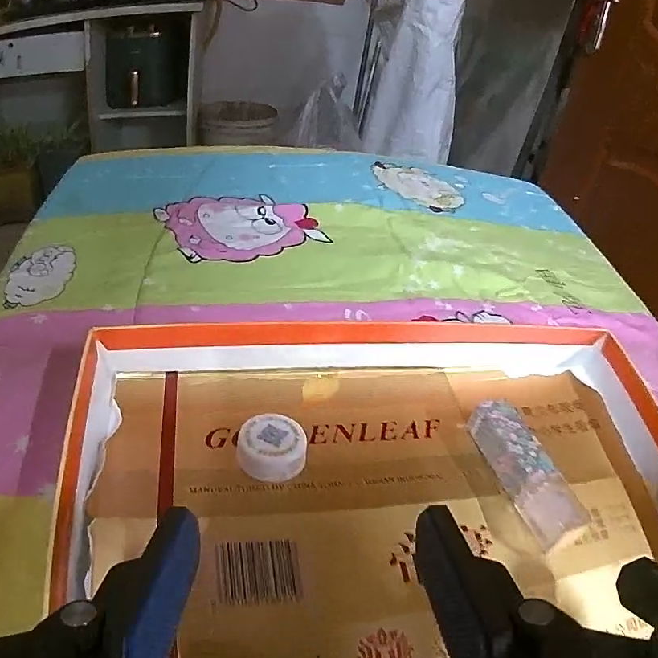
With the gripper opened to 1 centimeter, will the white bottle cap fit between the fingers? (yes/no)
No.
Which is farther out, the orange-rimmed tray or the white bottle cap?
The orange-rimmed tray.
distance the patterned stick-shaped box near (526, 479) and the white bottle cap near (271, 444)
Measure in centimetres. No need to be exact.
11 centimeters.
